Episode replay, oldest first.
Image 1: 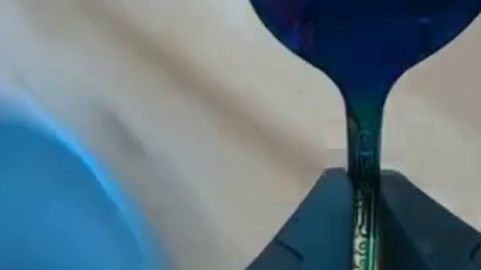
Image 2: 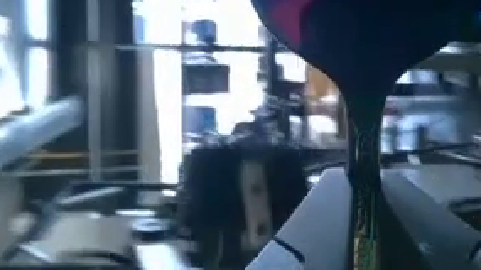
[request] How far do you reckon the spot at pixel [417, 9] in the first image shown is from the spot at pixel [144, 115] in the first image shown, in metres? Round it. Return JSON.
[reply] {"value_m": 0.18}
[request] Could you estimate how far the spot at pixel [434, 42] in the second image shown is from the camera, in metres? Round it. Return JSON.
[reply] {"value_m": 0.09}
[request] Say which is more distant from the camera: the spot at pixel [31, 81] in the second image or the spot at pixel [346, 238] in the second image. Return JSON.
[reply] {"value": "spot at pixel [31, 81] in the second image"}
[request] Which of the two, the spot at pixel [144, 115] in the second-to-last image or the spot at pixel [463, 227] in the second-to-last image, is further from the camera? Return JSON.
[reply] {"value": "spot at pixel [144, 115] in the second-to-last image"}
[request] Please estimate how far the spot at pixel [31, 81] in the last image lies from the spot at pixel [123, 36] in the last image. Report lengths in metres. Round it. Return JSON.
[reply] {"value_m": 0.76}
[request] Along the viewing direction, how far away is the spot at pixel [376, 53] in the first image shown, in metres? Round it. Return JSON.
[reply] {"value_m": 0.09}
